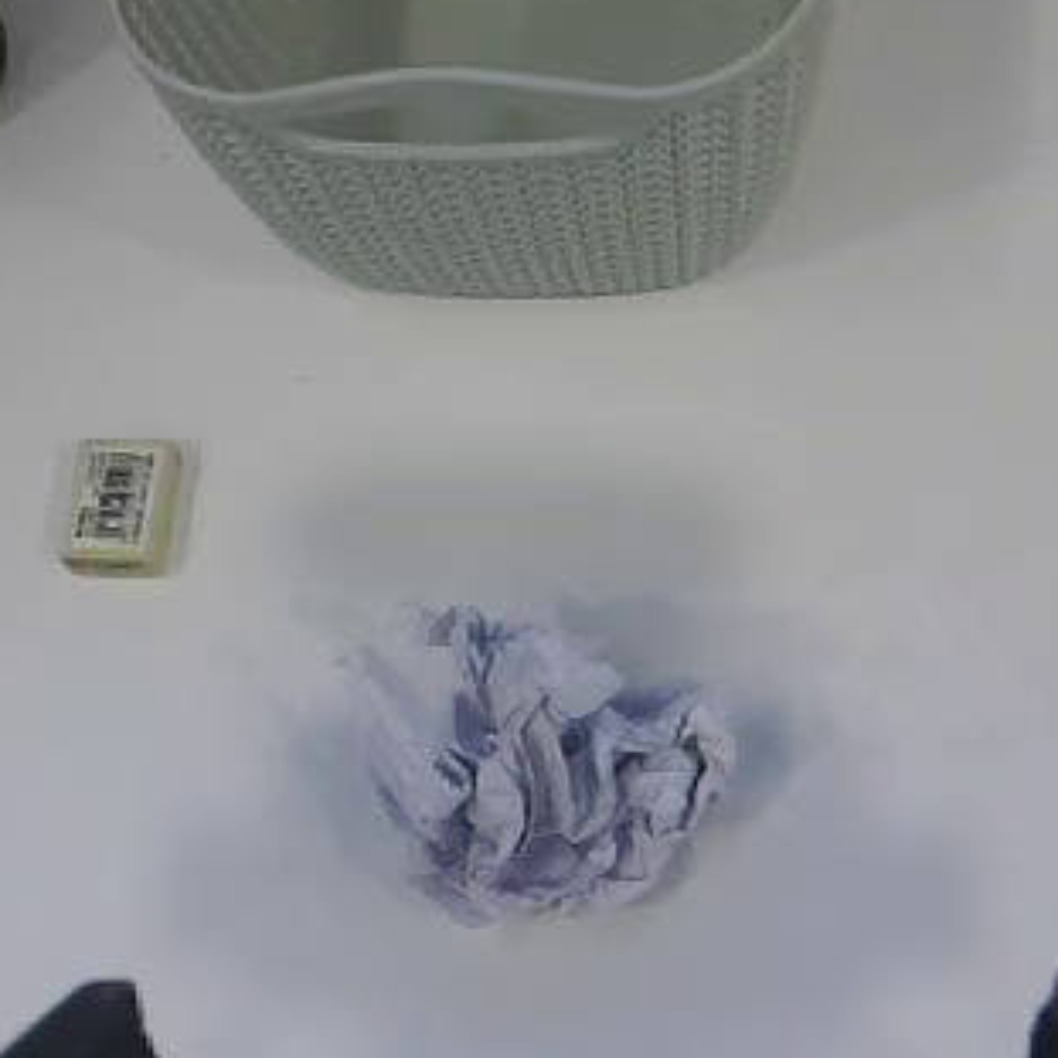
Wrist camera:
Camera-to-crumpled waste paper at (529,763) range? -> I'd say 326 millimetres.
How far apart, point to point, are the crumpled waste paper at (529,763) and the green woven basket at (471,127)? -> About 126 millimetres.
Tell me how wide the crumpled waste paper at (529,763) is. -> Around 74 millimetres across.
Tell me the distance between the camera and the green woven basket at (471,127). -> Roughly 332 millimetres.
